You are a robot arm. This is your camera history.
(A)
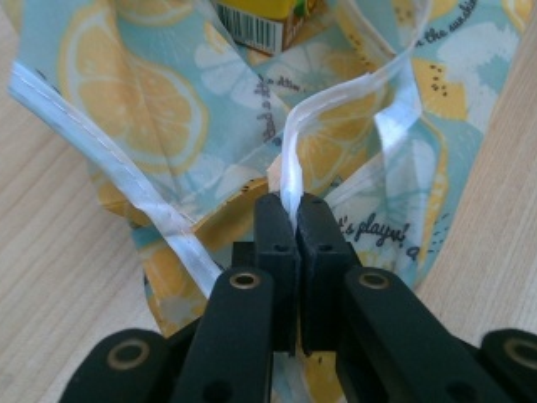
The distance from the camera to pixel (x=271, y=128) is 6 inches.
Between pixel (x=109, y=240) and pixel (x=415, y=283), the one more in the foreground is pixel (x=415, y=283).
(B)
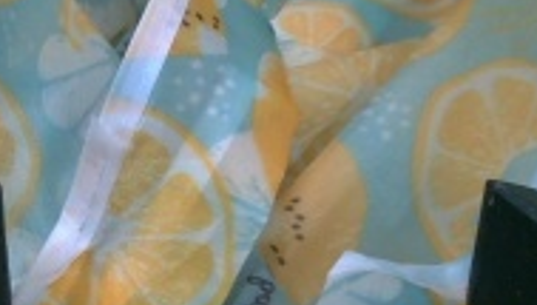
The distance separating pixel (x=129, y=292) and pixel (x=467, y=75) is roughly 3 inches.
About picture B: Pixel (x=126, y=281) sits 4 inches from the camera.
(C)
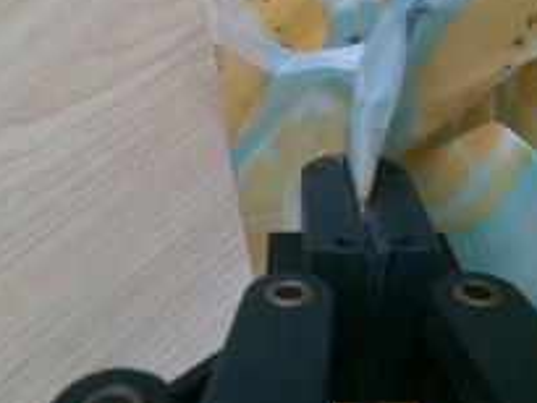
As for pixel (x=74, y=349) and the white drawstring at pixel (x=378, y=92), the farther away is pixel (x=74, y=349).
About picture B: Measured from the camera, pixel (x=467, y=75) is 5 inches away.
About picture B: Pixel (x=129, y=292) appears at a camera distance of 4 inches.
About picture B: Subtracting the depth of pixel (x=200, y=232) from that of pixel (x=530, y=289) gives -1 inch.
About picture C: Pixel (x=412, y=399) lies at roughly 3 inches from the camera.
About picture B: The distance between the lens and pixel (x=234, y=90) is 4 inches.
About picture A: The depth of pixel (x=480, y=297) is 6 inches.
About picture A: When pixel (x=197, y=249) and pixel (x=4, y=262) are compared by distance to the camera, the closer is pixel (x=197, y=249).
